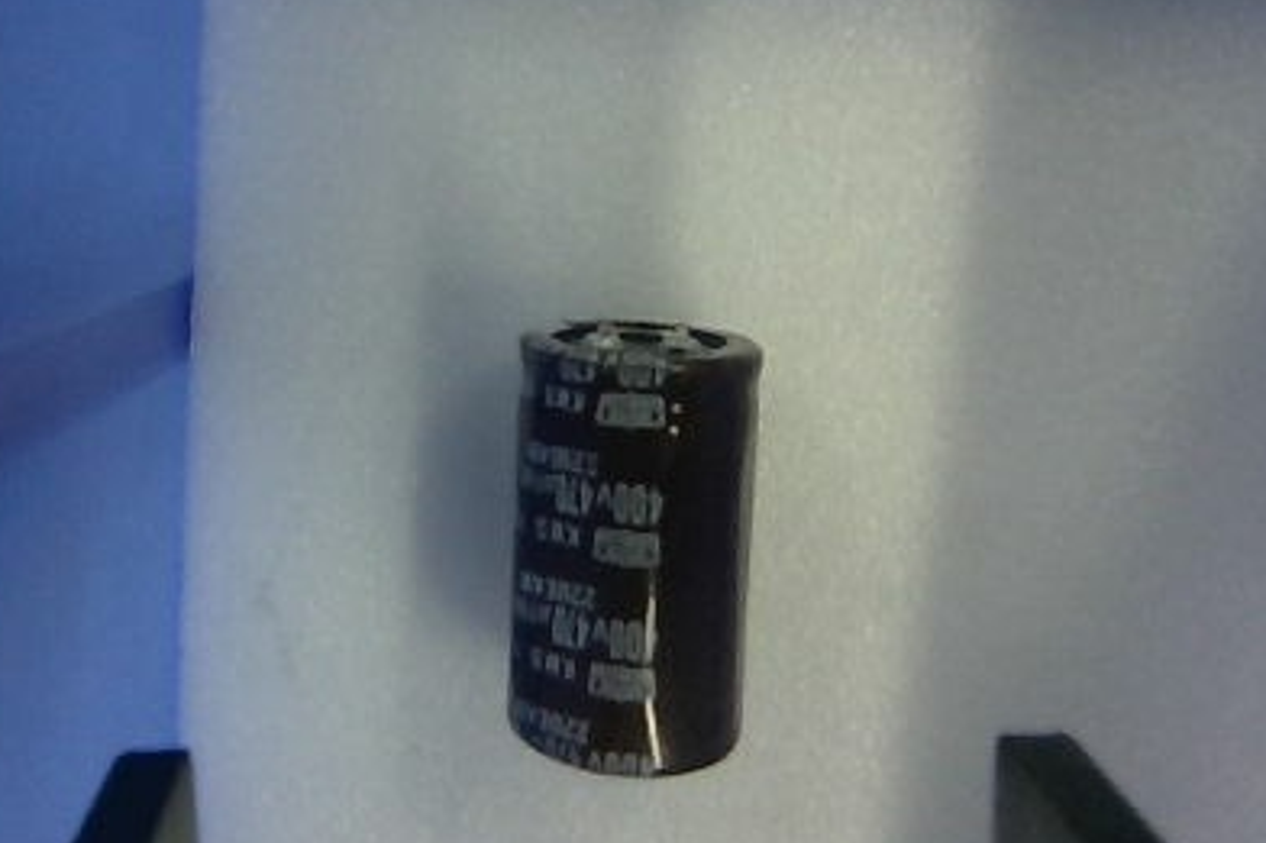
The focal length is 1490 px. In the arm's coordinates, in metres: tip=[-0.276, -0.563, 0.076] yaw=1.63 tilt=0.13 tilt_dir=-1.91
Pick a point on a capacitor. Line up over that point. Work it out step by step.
Capacitor: at (637, 408)
Where the gripper would land: (597, 723)
Gap right in the picture ≈ 0.005 m
Gap up in the picture ≈ 0.039 m
Picture right, in the arm's axes = (cos(yaw), sin(yaw)) = (cos(1.63), sin(1.63)) = (-0.059, 0.998)
Picture up, in the arm's axes = (-sin(yaw), cos(yaw)) = (-0.998, -0.059)
Move = gap right × picture right + gap up × picture up = 0.005 × (-0.059, 0.998) + 0.039 × (-0.998, -0.059) = (-0.039, 0.003) m
Goal = tip + move = (-0.276, -0.563) + (-0.039, 0.003) = (-0.315, -0.560) m
Distance to move = √((-0.039)² + 0.003²) = 0.039 m
Lined up before the move (within 0.02 m)? 0.039 ≥ 0.02, so no
